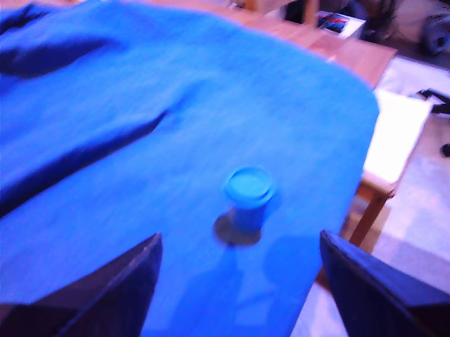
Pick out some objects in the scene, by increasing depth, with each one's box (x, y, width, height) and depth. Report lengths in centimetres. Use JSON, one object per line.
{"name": "blue cup", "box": [224, 167, 51, 65], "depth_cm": 21.6}
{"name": "blue cloth", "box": [0, 1, 378, 335], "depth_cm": 29.8}

